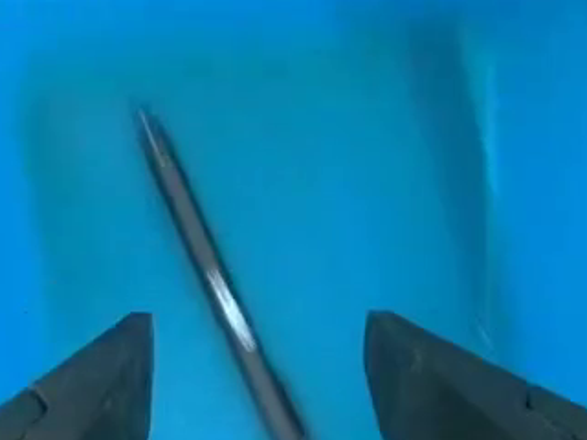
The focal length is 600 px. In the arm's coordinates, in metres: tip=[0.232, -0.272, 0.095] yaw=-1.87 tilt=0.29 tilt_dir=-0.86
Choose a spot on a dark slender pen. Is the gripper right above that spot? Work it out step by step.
Dark slender pen: pixel (222, 299)
Going straight down, the gripper lands at: (194, 265)
Offset right in the image ≈ 0.010 m
Offset up in the image ≈ -0.013 m
Image right, in the arm's axes = (cos(yaw), sin(yaw)) = (cos(-1.87), sin(-1.87)) = (-0.295, -0.956)
Image up, in the arm's axes = (-sin(yaw), cos(yaw)) = (0.956, -0.295)
Move = offset right × image right + offset up × image up = 0.010 × (-0.295, -0.956) + (-0.013) × (0.956, -0.295) = (-0.015, -0.006) m
Target = tip + move = (0.232, -0.272) + (-0.015, -0.006) = (0.217, -0.278) m
Length of the move = √((-0.015)² + (-0.006)²) = 0.016 m
Lined up (within 0.02 m)? 0.016 < 0.02, so yes
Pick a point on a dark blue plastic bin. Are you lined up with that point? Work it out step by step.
Dark blue plastic bin: pixel (353, 160)
Going straight down, the gripper lands at: (194, 265)
Offset right in the image ≈ 0.058 m
Offset up in the image ≈ 0.037 m
Image right, in the arm's axes = (cos(yaw), sin(yaw)) = (cos(-1.87), sin(-1.87)) = (-0.295, -0.956)
Image up, in the arm's axes = (-sin(yaw), cos(yaw)) = (0.956, -0.295)
Move = offset right × image right + offset up × image up = 0.058 × (-0.295, -0.956) + 0.037 × (0.956, -0.295) = (0.018, -0.066) m
Target = tip + move = (0.232, -0.272) + (0.018, -0.066) = (0.250, -0.338) m
Length of the move = √(0.018² + (-0.066)²) = 0.068 m
Lined up (within 0.02 m)? 0.068 ≥ 0.02, so no
